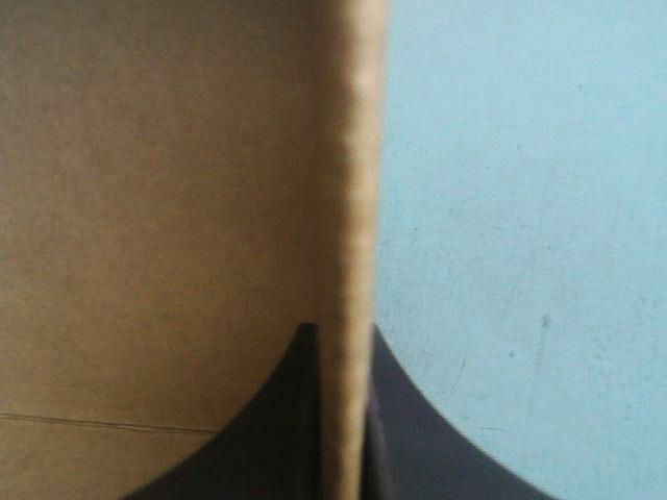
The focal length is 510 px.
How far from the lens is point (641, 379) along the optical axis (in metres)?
0.388

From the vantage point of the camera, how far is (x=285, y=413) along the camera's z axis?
0.081 metres

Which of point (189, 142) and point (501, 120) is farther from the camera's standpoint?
point (501, 120)

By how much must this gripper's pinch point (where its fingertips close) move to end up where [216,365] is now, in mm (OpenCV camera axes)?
(-41, 16, 54)

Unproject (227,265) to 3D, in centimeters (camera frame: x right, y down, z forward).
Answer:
(-3.3, 1.3, 16.4)

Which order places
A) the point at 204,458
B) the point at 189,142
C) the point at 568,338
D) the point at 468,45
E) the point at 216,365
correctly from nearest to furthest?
1. the point at 204,458
2. the point at 189,142
3. the point at 216,365
4. the point at 568,338
5. the point at 468,45

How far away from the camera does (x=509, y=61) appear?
18.19 inches

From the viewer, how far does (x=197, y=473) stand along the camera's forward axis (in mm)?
64

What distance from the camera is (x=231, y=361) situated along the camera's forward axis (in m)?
0.176

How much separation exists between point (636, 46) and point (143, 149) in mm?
488

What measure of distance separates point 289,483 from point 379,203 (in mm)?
348

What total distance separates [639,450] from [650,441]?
0.038 ft

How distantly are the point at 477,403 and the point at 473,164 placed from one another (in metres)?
0.189

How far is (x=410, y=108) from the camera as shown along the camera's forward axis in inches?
17.37

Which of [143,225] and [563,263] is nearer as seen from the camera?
[143,225]

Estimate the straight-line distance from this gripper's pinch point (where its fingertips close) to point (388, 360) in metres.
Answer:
0.027

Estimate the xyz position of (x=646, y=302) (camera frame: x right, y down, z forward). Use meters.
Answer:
(0.246, 0.060, 0.406)

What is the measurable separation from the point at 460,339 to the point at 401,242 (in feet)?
0.279

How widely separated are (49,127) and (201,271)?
0.202ft

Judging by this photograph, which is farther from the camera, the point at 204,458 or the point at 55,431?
the point at 55,431

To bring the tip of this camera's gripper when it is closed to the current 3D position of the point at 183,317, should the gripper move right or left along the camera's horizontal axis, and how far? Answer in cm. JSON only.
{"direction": "left", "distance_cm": 5.0}

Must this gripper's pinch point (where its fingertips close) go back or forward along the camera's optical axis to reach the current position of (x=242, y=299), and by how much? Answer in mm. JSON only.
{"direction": "forward", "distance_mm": 45}

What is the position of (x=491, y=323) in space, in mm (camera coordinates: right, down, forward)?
(121, 74, 392)

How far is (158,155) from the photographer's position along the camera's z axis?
6.05 inches

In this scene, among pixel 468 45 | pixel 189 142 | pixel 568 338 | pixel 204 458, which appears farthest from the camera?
pixel 468 45

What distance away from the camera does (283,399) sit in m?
0.085

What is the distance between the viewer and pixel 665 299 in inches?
16.07
